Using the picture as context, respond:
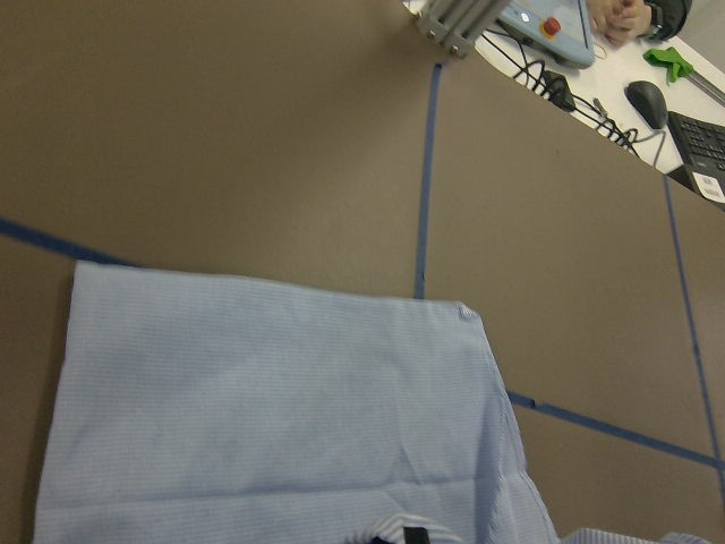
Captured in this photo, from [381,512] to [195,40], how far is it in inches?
15.54

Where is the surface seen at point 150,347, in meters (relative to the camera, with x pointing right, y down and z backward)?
(-0.131, 0.044, -0.324)

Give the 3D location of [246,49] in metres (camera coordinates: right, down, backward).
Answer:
(-0.102, -0.197, -0.460)

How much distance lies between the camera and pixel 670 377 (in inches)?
22.99

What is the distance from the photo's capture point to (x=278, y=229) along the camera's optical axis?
0.407m

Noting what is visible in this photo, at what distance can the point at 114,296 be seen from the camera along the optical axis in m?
0.325

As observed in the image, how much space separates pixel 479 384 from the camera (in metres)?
0.432

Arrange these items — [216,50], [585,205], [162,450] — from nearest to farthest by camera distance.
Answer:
[162,450] < [216,50] < [585,205]

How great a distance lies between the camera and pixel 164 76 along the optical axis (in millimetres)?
409

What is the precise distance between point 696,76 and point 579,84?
48.3 cm

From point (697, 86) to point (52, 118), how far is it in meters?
1.359

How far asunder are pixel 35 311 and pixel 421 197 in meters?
0.326

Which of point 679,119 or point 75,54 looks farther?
point 679,119

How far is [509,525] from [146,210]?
356 mm

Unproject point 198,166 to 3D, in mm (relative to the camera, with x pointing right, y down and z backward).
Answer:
(-123, -81, -394)

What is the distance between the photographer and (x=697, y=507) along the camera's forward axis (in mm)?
524

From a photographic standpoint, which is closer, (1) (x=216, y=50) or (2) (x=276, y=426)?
(2) (x=276, y=426)

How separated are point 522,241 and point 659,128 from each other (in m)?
0.694

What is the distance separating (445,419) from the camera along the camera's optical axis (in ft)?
1.350

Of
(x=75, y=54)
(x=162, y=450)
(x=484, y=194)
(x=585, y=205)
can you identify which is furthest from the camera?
(x=585, y=205)

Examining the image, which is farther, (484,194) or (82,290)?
(484,194)

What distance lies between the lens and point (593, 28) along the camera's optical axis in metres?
1.069

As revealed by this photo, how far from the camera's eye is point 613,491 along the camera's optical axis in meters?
0.478
